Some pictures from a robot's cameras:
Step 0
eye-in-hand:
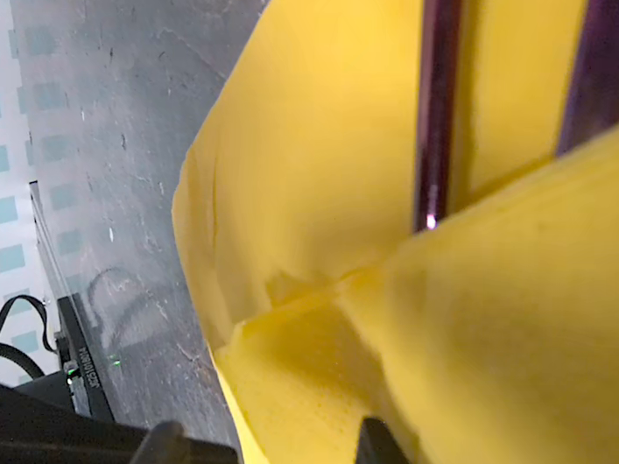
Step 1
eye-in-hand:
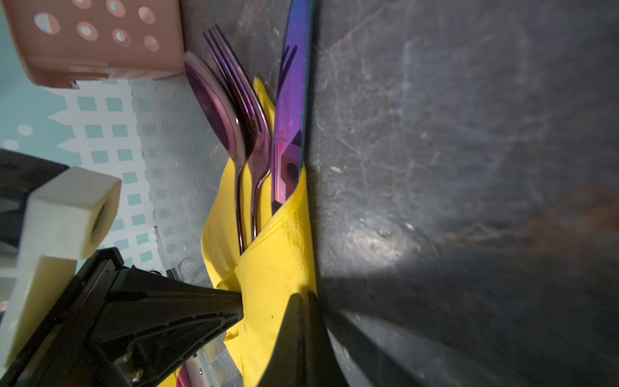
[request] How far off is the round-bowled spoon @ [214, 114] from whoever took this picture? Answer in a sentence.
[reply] The camera is 10.6 cm from the round-bowled spoon @ [214, 114].
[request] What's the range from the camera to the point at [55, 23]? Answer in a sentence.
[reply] It's about 11.6 cm away.
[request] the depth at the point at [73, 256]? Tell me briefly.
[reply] Estimated at 9.6 cm.
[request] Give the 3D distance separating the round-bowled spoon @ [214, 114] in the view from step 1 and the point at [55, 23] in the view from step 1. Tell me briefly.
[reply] Close to 10.3 cm.
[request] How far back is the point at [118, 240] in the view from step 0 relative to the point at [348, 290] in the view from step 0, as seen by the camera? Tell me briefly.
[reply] Roughly 18.1 cm farther from the camera.
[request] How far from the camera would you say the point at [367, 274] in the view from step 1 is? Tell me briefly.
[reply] Roughly 7.2 cm.
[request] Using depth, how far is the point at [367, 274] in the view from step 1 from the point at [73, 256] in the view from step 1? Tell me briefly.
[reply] Approximately 12.5 cm.
